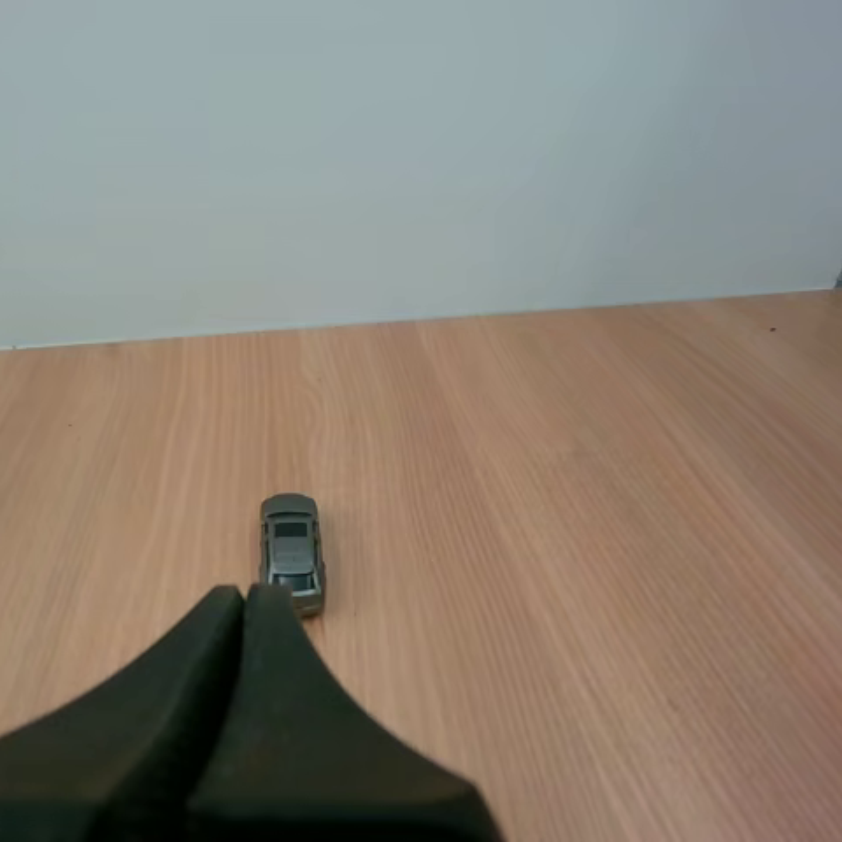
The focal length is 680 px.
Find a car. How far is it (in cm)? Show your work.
Position in the image: (292, 560)
Endpoints: (262, 554), (321, 554)
Apparent size = 321 - 262 = 59 px
True size: about 2.4 cm
Depth = focal length * true size / apparent size = 680 * 2.4 / 59 = 27.7 cm
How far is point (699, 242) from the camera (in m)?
0.48
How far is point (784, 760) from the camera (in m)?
0.22
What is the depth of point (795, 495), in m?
0.32
